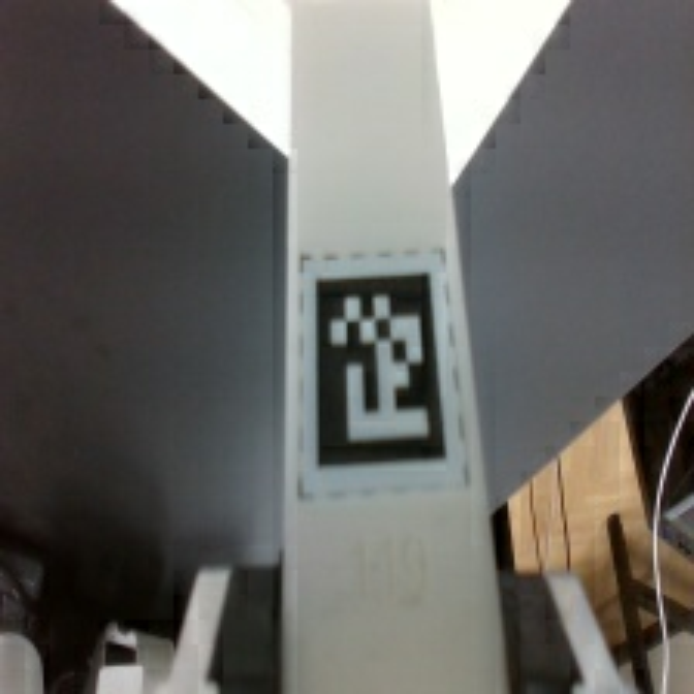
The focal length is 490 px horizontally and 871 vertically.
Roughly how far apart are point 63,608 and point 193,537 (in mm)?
147

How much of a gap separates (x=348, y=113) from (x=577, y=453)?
1721mm

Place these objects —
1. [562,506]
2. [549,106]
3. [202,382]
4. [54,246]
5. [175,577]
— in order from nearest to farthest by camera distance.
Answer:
[549,106] < [54,246] < [202,382] < [175,577] < [562,506]

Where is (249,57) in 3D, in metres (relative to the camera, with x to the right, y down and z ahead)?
(-0.032, -0.049, 0.151)

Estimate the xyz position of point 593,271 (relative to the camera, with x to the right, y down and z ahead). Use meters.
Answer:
(0.115, -0.019, 0.235)

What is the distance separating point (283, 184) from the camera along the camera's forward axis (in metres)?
0.21

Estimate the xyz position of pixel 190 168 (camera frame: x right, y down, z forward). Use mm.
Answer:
(-69, -42, 211)

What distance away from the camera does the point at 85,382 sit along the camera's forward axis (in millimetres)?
283

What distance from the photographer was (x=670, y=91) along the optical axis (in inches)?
7.46

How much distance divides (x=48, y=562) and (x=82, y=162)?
268 millimetres

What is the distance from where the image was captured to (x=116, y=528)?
365 millimetres

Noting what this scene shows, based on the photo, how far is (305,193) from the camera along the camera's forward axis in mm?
95

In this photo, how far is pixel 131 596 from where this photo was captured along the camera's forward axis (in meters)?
0.42

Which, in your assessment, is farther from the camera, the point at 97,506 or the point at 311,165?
the point at 97,506

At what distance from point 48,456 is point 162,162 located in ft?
0.60

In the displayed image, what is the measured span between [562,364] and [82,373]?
269mm

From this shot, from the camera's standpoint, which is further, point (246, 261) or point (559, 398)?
point (559, 398)

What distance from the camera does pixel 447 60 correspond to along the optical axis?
0.15 m

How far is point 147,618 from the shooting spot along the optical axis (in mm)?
446

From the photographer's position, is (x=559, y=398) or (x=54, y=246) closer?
(x=54, y=246)

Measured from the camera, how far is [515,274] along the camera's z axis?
0.777 feet

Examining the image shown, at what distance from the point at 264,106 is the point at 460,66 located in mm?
62

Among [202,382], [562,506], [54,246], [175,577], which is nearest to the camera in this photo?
[54,246]
